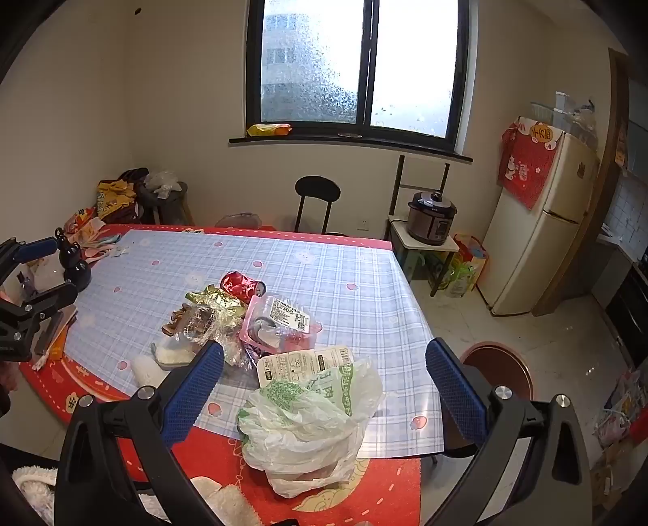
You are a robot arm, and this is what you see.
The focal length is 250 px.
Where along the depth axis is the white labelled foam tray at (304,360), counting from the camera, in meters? The camera is 0.406 meters from the white labelled foam tray at (304,360).
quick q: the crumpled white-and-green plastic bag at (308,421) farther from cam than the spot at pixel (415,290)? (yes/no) no
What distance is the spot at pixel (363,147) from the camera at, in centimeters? That's 136.0 centimeters.
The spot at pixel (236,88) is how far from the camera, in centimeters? Roughly 109.2 centimeters.
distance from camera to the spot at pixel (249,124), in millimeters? I'd say 1299 millimeters.
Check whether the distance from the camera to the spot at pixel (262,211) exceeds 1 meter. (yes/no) yes
